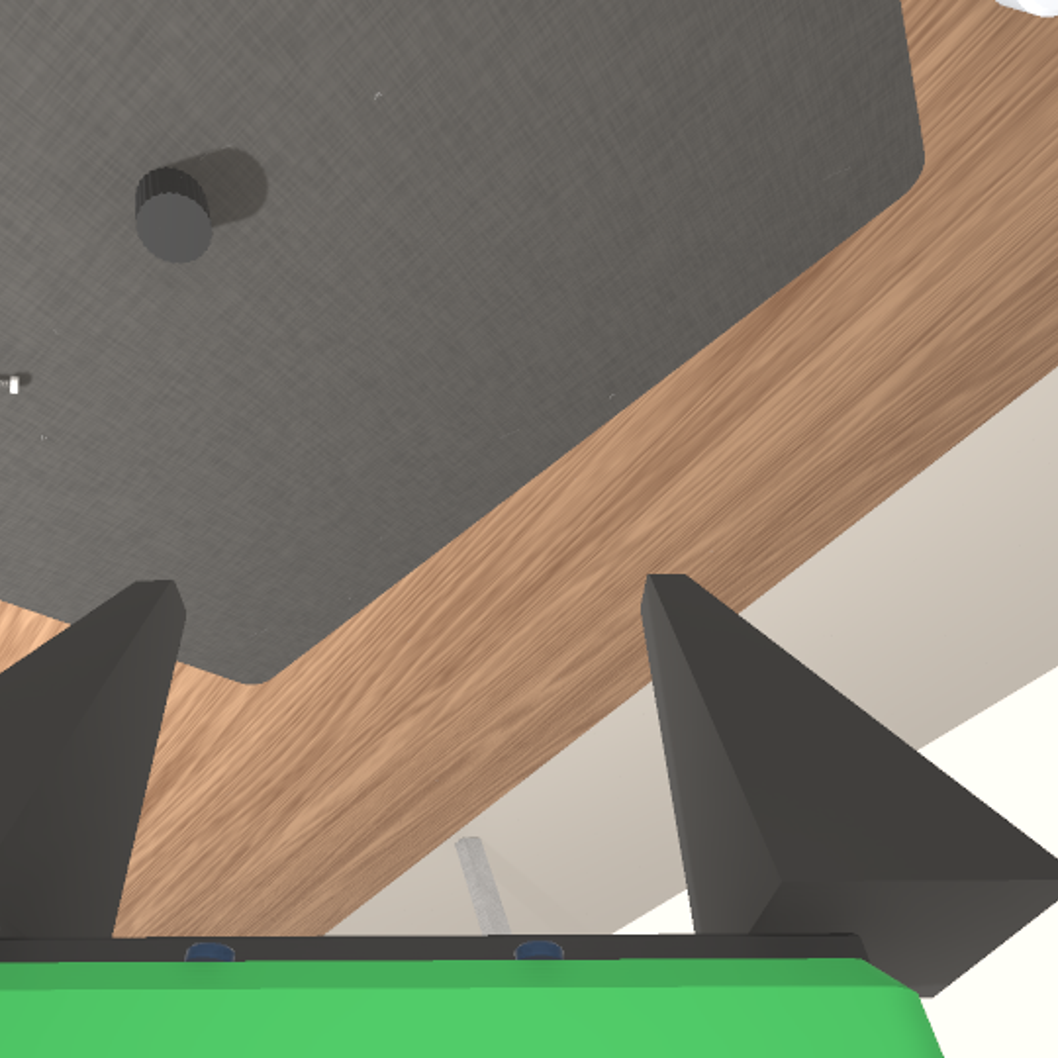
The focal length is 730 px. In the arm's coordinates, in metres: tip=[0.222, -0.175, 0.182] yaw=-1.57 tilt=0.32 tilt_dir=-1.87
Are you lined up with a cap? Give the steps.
Cap: pixel (173, 216)
Spot straight below the gripper: (253, 137)
Offset right in the image ≈ -0.037 m
Offset up in the image ≈ -0.016 m
Image right, in the arm's axes = (cos(yaw), sin(yaw)) = (cos(-1.57), sin(-1.57)) = (0.001, -1.000)
Image up, in the arm's axes = (-sin(yaw), cos(yaw)) = (1.000, 0.001)
Move = offset right × image right + offset up × image up = -0.037 × (0.001, -1.000) + (-0.016) × (1.000, 0.001) = (-0.016, 0.037) m
Target = tip + move = (0.222, -0.175) + (-0.016, 0.037) = (0.206, -0.138) m
Distance to move = √((-0.016)² + 0.037²) = 0.040 m
Lined up (within 0.02 m)? 0.040 ≥ 0.02, so no
